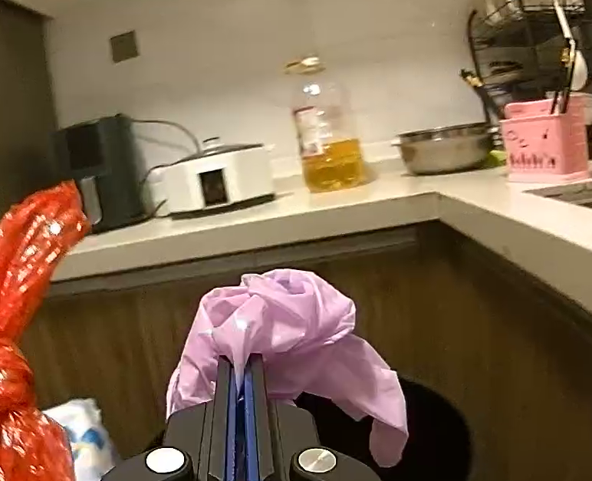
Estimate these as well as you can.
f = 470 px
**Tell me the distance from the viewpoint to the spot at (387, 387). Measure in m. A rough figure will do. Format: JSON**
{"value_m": 0.15}

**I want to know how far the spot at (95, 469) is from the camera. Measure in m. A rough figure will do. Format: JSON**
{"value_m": 0.39}

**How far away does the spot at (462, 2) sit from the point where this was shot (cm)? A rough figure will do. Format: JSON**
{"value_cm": 122}

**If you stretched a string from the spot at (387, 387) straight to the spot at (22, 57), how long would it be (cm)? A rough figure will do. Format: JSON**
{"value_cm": 141}

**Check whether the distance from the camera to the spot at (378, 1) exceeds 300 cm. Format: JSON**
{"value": false}

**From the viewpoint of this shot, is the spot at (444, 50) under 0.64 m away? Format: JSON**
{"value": false}

